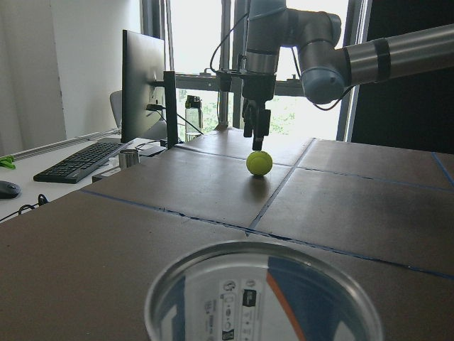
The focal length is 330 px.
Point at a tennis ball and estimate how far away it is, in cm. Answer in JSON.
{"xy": [260, 162], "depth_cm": 81.7}
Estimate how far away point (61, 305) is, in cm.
39.2
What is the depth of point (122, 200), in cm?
68.5
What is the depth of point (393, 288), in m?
0.443
